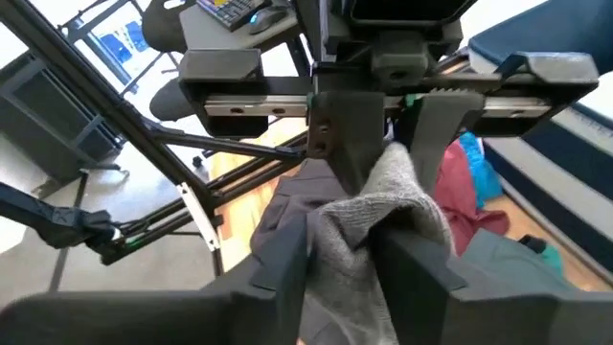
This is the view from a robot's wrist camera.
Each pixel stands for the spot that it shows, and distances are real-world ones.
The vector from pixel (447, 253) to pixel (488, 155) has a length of 19 in.
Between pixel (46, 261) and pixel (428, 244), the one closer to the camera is pixel (428, 244).
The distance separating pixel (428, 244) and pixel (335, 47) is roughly 3 in.
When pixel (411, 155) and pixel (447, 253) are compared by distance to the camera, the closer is pixel (447, 253).
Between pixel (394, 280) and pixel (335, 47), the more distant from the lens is pixel (335, 47).
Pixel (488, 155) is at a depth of 20 in.
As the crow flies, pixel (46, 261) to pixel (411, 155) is 107 in.
